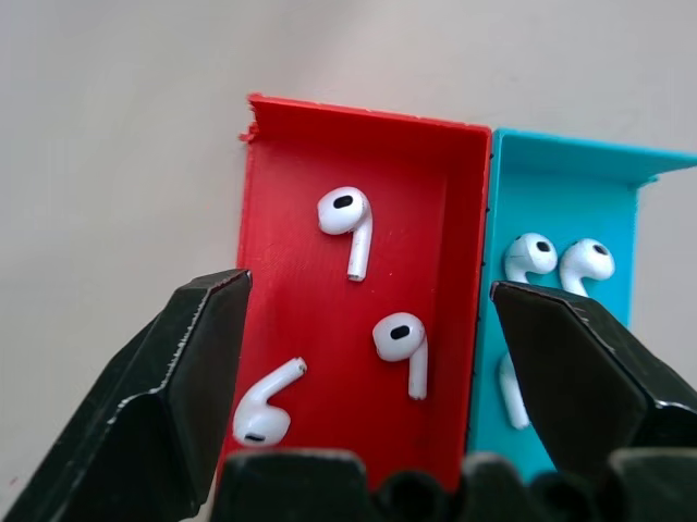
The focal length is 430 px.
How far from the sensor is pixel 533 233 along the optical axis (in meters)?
0.14

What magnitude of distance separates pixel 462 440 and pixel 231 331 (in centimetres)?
7.4

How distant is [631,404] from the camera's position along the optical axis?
2.40 inches

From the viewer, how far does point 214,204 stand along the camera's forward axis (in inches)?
5.42

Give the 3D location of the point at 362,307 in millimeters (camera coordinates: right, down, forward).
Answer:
(6, 15, 144)

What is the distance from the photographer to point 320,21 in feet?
0.47

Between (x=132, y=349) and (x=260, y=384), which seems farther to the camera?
(x=260, y=384)

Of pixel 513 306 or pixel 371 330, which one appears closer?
pixel 513 306

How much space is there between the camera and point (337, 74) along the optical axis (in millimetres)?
141

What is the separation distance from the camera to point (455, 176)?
0.14 metres

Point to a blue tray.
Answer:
[565,185]

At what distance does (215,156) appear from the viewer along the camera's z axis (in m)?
0.14

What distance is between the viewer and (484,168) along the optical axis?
0.391ft

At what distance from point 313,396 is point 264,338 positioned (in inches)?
0.98

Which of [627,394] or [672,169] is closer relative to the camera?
[627,394]

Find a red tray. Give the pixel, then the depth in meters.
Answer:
[295, 250], 0.141 meters

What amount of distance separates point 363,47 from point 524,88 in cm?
5.7

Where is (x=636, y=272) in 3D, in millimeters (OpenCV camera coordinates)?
(103, 3, 150)

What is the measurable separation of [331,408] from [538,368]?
0.255 ft
